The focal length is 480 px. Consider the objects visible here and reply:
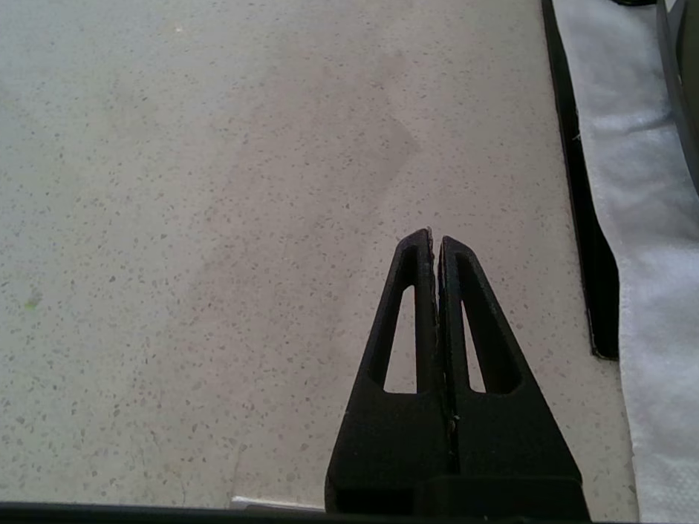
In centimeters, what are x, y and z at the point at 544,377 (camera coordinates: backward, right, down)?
(-29.7, 12.4, 7.3)

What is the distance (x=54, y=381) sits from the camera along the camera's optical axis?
316 mm

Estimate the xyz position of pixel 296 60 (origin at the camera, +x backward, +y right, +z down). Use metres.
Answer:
(-0.486, -0.052, -0.200)

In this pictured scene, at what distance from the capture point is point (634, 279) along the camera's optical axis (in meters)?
0.316

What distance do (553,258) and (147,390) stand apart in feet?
0.954

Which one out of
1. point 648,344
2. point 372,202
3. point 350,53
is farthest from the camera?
point 350,53

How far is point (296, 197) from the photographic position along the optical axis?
38.7 centimetres

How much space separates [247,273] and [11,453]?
17.4 centimetres

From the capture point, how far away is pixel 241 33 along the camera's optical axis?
0.513 metres

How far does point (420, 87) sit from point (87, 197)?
0.304 metres

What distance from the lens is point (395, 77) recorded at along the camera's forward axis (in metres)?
0.467

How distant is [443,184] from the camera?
15.30 inches

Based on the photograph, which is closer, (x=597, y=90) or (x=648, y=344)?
(x=648, y=344)

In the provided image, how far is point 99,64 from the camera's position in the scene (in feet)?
1.611

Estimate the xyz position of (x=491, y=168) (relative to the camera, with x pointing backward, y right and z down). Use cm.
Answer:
(-39.8, 11.9, -7.9)

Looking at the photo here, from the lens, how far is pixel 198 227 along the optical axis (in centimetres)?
37.5

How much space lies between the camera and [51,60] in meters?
0.498

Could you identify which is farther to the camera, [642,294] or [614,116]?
[614,116]

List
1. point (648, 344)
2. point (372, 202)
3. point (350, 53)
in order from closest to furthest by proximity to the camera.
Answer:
1. point (648, 344)
2. point (372, 202)
3. point (350, 53)

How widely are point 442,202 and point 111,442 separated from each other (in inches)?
10.95

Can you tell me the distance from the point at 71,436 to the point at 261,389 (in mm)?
114

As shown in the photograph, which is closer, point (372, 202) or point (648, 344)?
point (648, 344)

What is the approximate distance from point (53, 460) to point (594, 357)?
1.106 feet
